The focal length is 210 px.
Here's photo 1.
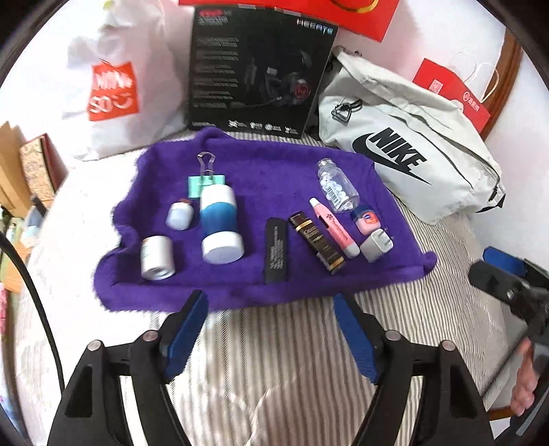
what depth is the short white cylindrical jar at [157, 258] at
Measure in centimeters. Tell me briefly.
16.3 cm, roughly.
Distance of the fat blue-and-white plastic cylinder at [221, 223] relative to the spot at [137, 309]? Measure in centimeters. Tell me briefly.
Straight line: 11.4 cm.
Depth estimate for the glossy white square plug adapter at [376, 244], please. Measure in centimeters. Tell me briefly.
Somewhere near 21.6 cm.
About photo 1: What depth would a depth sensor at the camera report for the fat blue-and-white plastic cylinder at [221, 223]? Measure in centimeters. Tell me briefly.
About 18.7 cm.
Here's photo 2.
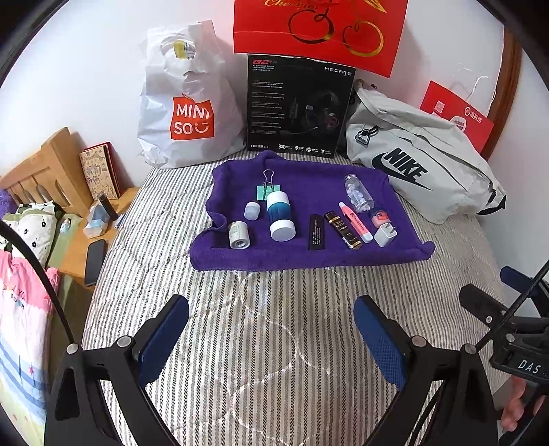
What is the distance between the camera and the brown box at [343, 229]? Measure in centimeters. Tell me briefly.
32.7 cm from the camera.
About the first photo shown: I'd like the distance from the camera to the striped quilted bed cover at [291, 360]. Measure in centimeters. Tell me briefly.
Estimated at 16.6 cm.
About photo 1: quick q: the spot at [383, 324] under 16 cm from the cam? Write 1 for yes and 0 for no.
0
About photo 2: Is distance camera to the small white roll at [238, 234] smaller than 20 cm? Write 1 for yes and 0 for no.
0
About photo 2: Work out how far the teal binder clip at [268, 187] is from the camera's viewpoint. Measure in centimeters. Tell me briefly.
36.1 cm, roughly.
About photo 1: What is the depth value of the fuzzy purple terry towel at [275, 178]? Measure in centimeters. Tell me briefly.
Somewhere near 28.0 cm.
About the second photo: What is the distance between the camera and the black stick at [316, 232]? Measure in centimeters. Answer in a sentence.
The camera is 31.9 cm from the black stick at [316, 232].
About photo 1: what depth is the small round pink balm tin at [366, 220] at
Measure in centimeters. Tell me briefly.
Approximately 24.7 cm.
